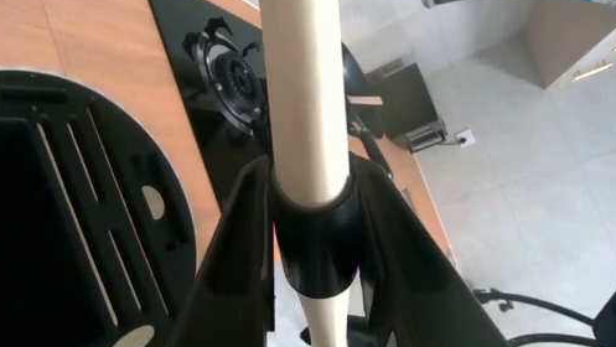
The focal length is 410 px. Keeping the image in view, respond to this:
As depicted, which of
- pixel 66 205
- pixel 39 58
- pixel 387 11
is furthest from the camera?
pixel 387 11

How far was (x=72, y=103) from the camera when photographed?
170 millimetres

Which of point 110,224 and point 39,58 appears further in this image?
point 39,58

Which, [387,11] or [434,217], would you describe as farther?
[434,217]

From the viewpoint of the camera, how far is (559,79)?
6.188ft

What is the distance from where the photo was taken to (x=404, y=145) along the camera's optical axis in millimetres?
2149

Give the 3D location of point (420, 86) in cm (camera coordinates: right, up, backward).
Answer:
(52.8, 41.1, -194.3)

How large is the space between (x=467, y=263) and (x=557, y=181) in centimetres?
63.5

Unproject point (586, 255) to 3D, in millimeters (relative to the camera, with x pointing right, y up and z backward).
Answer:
(1442, -430, -2129)

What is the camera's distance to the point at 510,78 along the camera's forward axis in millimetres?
2213

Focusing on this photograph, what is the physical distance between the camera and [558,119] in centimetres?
214.4

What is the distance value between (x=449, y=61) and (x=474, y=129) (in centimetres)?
40.1

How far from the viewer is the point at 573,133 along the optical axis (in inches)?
83.58

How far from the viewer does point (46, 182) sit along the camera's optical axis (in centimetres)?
15.1

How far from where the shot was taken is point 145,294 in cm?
17.0

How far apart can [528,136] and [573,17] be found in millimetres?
864

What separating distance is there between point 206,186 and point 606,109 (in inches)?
87.76

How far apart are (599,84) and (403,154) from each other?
0.999 meters

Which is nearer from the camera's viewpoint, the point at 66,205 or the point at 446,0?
the point at 66,205

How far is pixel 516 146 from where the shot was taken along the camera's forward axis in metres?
2.227

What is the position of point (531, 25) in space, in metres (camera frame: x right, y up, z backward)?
(1.050, 0.698, -1.973)

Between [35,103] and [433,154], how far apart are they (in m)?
2.385

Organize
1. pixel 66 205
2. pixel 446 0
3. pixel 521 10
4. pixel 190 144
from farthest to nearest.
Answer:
pixel 521 10 > pixel 446 0 > pixel 190 144 > pixel 66 205
